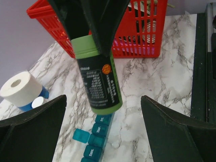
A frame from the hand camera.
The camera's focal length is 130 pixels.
Query: What advance is still needed to bring the fingertips level with the tilted green-and-black bottle near (99, 84)? Answer in a sentence.
Result: The gripper's remaining advance to be level with the tilted green-and-black bottle near (99, 84) is 2.6cm.
Query: How far do the fingertips need to slide left or right to match up with the tilted green-and-black bottle near (99, 84)? Answer in a sentence.
Result: For the fingers to line up with the tilted green-and-black bottle near (99, 84), the hand should shift 0.5cm left.
